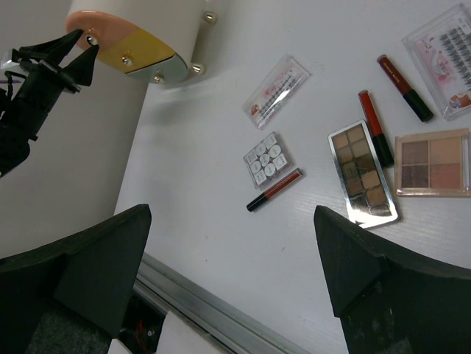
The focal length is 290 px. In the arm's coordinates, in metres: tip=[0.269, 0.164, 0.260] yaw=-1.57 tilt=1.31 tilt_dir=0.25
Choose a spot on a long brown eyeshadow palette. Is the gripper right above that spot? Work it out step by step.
Long brown eyeshadow palette: at (369, 198)
Where the gripper would land: (387, 247)
Offset right in the picture ≈ -0.011 m
Offset up in the picture ≈ 0.056 m
Picture right, in the arm's axes = (cos(yaw), sin(yaw)) = (cos(-1.57), sin(-1.57)) = (0.001, -1.000)
Picture up, in the arm's axes = (-sin(yaw), cos(yaw)) = (1.000, 0.001)
Move = offset right × picture right + offset up × picture up = -0.011 × (0.001, -1.000) + 0.056 × (1.000, 0.001) = (0.056, 0.011) m
New position = tip + move = (0.269, 0.164) + (0.056, 0.011) = (0.325, 0.175) m
Length of the move = √(0.056² + 0.011²) = 0.057 m
Lined up (within 0.02 m)? 0.057 ≥ 0.02, so no
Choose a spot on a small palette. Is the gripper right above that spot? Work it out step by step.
Small palette: at (268, 158)
Where the gripper would land: (387, 247)
Offset right in the picture ≈ -0.148 m
Offset up in the picture ≈ 0.142 m
Picture right, in the arm's axes = (cos(yaw), sin(yaw)) = (cos(-1.57), sin(-1.57)) = (0.001, -1.000)
Picture up, in the arm's axes = (-sin(yaw), cos(yaw)) = (1.000, 0.001)
Move = offset right × picture right + offset up × picture up = -0.148 × (0.001, -1.000) + 0.142 × (1.000, 0.001) = (0.142, 0.148) m
New position = tip + move = (0.269, 0.164) + (0.142, 0.148) = (0.411, 0.312) m
Length of the move = √(0.142² + 0.148²) = 0.205 m
Lined up (within 0.02 m)? 0.205 ≥ 0.02, so no
